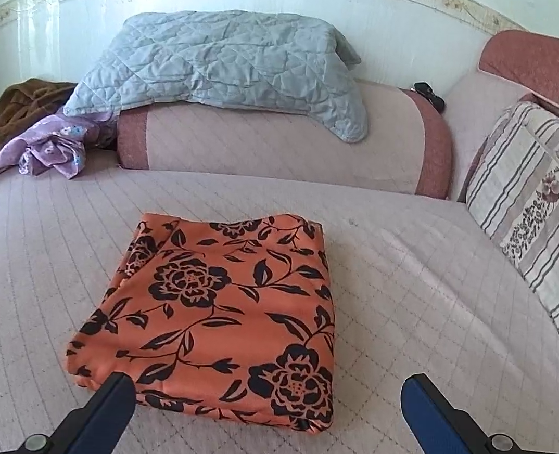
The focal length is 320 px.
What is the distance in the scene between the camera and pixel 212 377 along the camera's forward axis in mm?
231

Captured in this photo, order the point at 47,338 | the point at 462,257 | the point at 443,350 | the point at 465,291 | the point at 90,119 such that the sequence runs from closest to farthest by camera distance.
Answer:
the point at 47,338 → the point at 443,350 → the point at 465,291 → the point at 462,257 → the point at 90,119

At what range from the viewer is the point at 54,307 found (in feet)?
1.022

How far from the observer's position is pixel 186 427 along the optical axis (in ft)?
0.748

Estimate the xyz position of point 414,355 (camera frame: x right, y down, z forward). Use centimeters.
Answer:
(15.7, 14.1, 32.4)

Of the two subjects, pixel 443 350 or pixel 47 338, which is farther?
pixel 443 350

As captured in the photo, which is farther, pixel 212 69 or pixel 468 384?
pixel 212 69

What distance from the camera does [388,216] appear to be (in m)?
0.586

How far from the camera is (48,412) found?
0.205 metres

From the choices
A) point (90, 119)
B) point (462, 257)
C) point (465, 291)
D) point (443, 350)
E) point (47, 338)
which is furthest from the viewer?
point (90, 119)

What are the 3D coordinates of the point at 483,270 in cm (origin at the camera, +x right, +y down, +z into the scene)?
(36.3, 6.3, 48.5)

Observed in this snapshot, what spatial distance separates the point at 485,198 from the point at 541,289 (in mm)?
245

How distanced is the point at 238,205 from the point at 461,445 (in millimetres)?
512

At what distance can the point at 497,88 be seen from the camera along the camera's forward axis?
65.7 cm

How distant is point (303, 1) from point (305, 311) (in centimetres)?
83.5

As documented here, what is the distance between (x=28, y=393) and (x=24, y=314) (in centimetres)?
11.6

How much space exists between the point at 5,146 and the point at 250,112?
1.878ft

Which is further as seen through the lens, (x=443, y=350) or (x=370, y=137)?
(x=370, y=137)

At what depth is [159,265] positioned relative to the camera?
1.088 feet

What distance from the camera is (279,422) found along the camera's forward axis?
0.228 metres

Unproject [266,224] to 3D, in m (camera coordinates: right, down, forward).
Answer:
(-0.017, -0.003, 0.427)

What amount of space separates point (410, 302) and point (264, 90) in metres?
0.448

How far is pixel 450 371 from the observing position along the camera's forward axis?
12.12 inches
